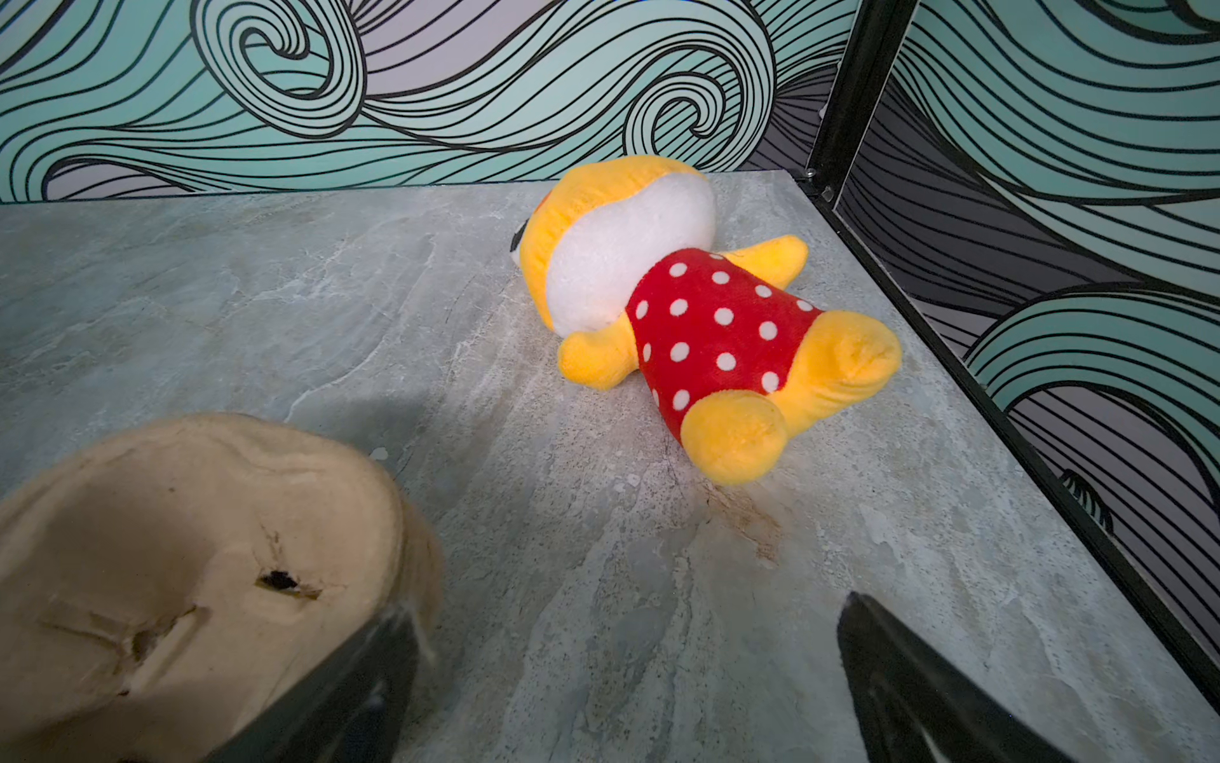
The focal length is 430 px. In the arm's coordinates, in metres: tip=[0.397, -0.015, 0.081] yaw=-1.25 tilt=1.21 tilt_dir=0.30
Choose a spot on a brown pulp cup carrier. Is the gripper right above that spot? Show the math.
Brown pulp cup carrier: pixel (210, 547)
Spot straight below the gripper: (611, 685)
Gap right in the image ≈ -0.128 m
Gap up in the image ≈ 0.028 m
Image right, in the arm's axes = (cos(yaw), sin(yaw)) = (cos(-1.25), sin(-1.25)) = (0.315, -0.949)
Image up, in the arm's axes = (-sin(yaw), cos(yaw)) = (0.949, 0.315)
Move = gap right * image right + gap up * image up = -0.128 * (0.315, -0.949) + 0.028 * (0.949, 0.315) = (-0.014, 0.130) m
Goal = tip + move = (0.397, -0.015) + (-0.014, 0.130) = (0.383, 0.115) m
Distance to move = sqrt((-0.014)^2 + 0.130^2) = 0.131 m
Lined up (within 0.02 m)? 0.131 >= 0.02, so no
